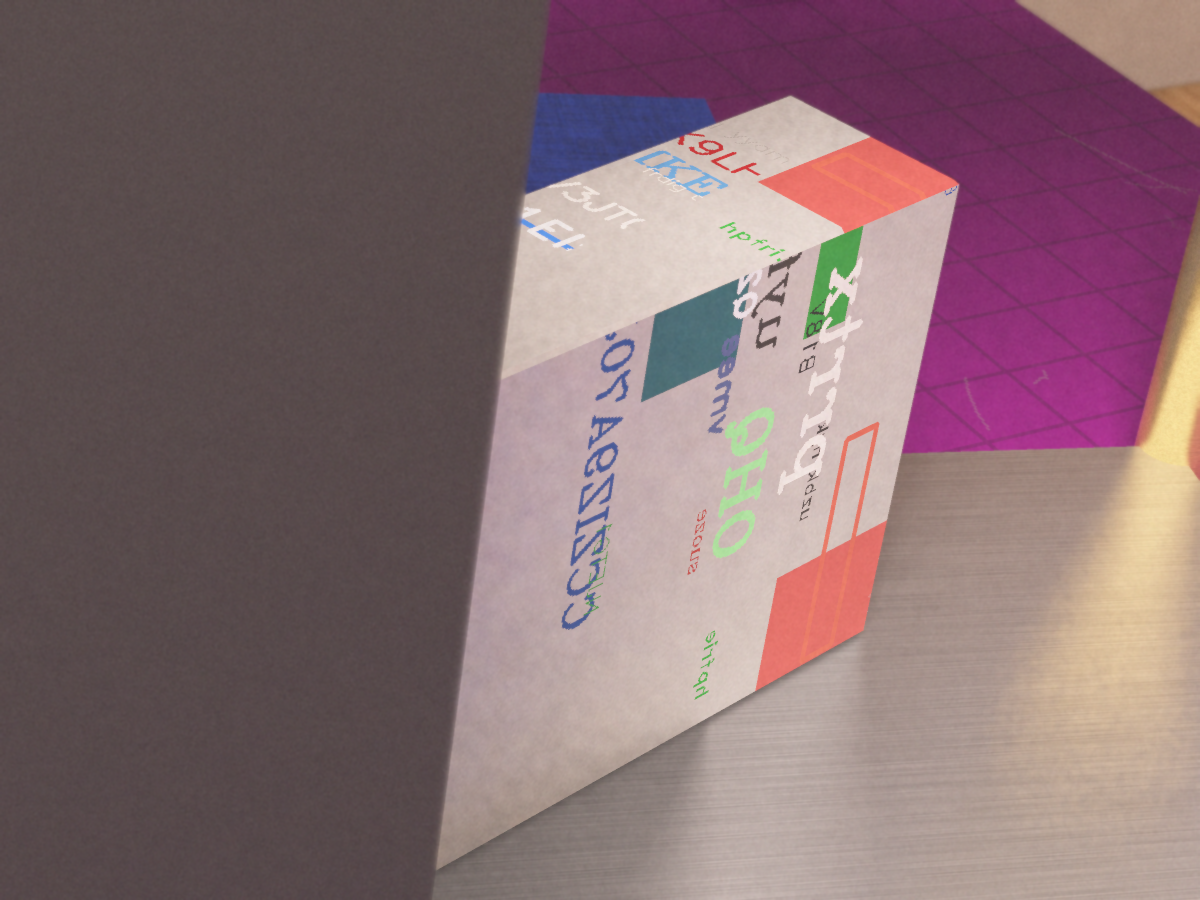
At what distance from the camera does the surface at (68, 311) appear, in meters?
Its depth is about 0.237 m.
Which sits further from the lens, the surface at (758, 408) or the surface at (109, 873)?
The surface at (758, 408) is the farther one.
Is it the surface at (742, 172) or the surface at (886, 79) that's closer to the camera?
Closer: the surface at (742, 172)
How far off is the surface at (630, 180) from whoever took this picture, in meters?
0.519 m, roughly.
What depth does the camera see the surface at (629, 485) at, in meters?
That's 0.501 m.
Work out how far the surface at (886, 79) is from the surface at (68, 311). Answer in meters.
0.615 m
